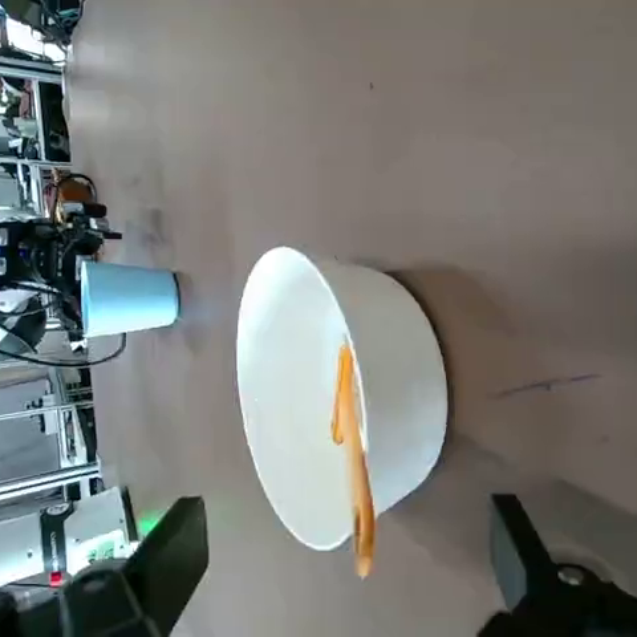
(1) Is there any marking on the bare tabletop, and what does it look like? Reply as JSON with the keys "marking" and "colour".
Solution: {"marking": "thin streak", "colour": "dark"}
(2) How much more must the gripper move forward for its fingers to be level with the spot at (x=413, y=384)?
Solution: 2.2 centimeters
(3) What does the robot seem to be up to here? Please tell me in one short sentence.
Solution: It seems to be handling an orange utensil-like object that rests in a white bowl.
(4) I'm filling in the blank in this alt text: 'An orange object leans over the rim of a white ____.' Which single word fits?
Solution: Bowl
(5) How far left or right should I steer the arm to line up with the spot at (x=413, y=384)?
Solution: right: 2.0 centimeters
